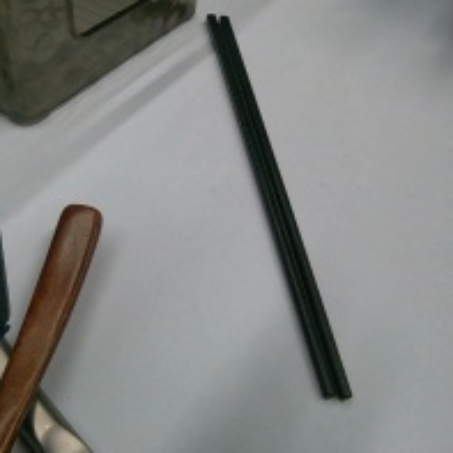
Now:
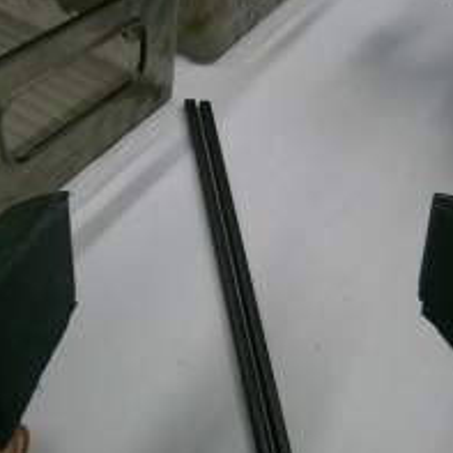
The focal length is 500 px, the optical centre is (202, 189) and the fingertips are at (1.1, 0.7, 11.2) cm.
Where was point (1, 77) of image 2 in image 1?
out of view
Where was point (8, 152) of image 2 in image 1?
[75, 27]
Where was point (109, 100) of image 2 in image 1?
out of view
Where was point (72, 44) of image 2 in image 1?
out of view
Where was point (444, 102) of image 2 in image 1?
[439, 22]
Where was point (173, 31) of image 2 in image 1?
out of view
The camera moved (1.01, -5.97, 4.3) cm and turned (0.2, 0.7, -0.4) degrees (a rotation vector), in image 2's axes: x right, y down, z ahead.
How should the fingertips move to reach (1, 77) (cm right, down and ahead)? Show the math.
In image 1: out of view, so can't triangulate
Depth ≈ 16.0 cm
Right of the camera = (x - centre x) · depth / focal length = (1 - 202) · 16.0 / 500 = -6.4 cm
Down from the camera = (y - centre y) · depth / focal length = (77 - 189) · 16.0 / 500 = -3.6 cm
From the fingertips = (right, down, depth) - fingertips = (-6.4, -3.6, 16.0) - (1.1, 0.7, 11.2) = (-7.5, -4.3, 4.8) cm
Is that point where the fingertips would close? no
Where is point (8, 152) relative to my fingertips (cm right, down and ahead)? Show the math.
In image 1: (75, 27)
Lens distortion: small
Without the rotation = (75, 27) rotated by (-0.2, -0.7, 0.4) degrees = (70, 28)
Shift in y = 28 - 152 = -124 px
Pixels from centre = 28 - 189 = -161 px
Depth = (focal length · move down - pixels from centre · move ahead) / shift = (500 · (-5.97) - (-161) · 4.3) / (-124) = (-2985 - (-692.3)) / (-124) = -2292.7 / (-124) = 18.5 cm
Right of the camera = (x - centre x) · depth / focal length = (8 - 202) · 18.5 / 500 = -7.2 cm
Down from the camera = (y - centre y) · depth / focal length = (152 - 189) · 18.5 / 500 = -1.4 cm
From the fingertips = (right, down, depth) - fingertips = (-7.2, -1.4, 18.5) - (1.1, 0.7, 11.2) = (-8.3, -2.1, 7.3) cm
Is that point where the fingertips would close? no
